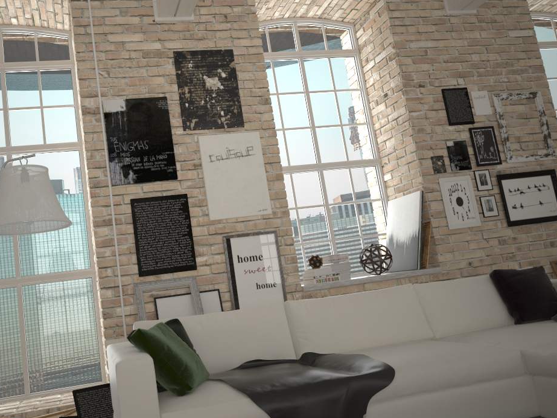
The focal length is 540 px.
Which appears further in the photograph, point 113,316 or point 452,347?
point 113,316

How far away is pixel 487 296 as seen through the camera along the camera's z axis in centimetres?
397

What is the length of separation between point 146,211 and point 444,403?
276 centimetres

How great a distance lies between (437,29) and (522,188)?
1.86 m

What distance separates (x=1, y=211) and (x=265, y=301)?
9.01ft

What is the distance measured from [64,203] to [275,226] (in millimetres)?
2055

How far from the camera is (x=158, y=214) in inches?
181

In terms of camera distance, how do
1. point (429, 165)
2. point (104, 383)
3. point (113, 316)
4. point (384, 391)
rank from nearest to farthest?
point (384, 391) → point (113, 316) → point (104, 383) → point (429, 165)

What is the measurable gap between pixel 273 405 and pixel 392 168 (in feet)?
13.0

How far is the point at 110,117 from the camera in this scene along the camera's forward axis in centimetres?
460

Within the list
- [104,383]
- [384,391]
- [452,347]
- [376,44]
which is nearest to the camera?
[384,391]

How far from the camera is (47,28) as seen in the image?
205 inches

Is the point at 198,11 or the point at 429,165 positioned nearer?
the point at 198,11

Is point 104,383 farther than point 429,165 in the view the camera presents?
No

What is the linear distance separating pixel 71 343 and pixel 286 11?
4.16 m

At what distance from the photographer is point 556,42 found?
291 inches

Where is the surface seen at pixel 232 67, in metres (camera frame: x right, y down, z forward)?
(-0.43, -1.34, 5.10)

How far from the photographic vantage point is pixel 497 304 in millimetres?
3953

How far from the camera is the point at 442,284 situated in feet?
13.0

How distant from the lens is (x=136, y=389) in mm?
2355

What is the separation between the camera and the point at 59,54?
5241 millimetres

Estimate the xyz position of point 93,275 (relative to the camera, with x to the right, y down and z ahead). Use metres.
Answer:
(-1.76, 0.64, 4.96)

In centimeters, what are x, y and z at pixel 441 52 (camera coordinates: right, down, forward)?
(168, -164, 595)
